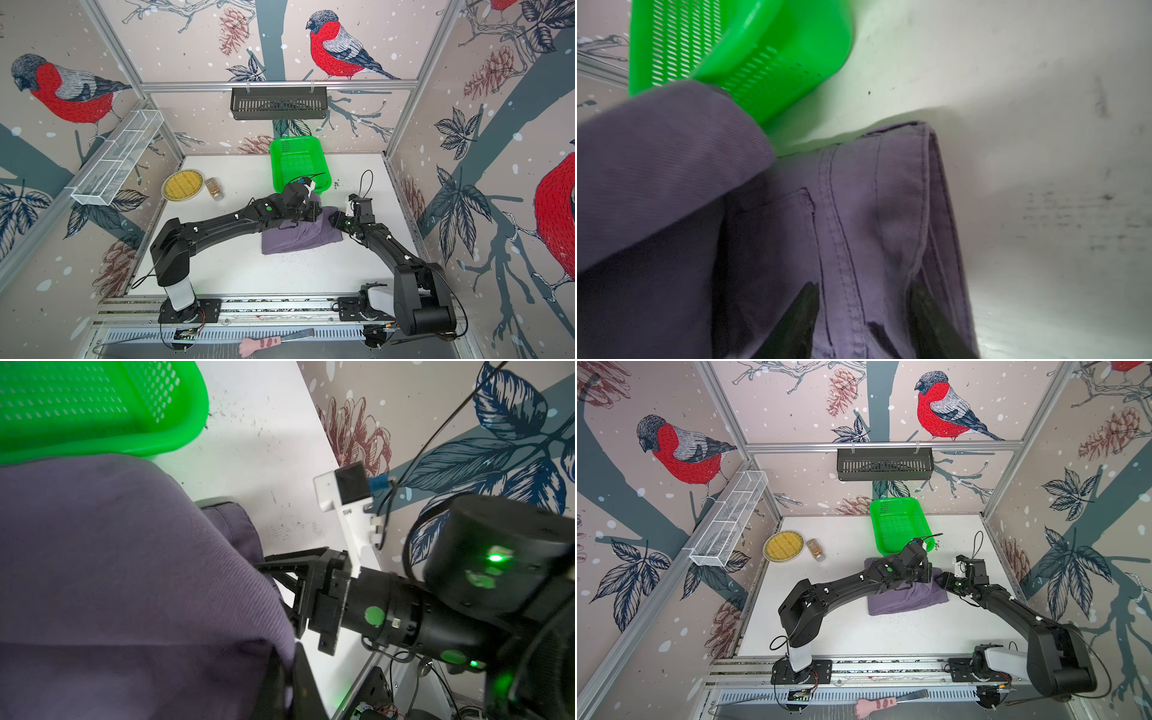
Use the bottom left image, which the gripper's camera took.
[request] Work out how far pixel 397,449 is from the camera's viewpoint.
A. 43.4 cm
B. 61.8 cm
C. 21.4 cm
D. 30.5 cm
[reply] A
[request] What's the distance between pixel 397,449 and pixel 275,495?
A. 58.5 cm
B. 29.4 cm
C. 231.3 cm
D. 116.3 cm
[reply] B
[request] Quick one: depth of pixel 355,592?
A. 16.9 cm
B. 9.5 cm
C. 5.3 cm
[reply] A
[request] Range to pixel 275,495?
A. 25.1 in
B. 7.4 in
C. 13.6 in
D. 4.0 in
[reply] C
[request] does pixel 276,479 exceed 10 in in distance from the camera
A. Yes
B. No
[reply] A
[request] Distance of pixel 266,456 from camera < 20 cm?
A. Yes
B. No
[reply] B
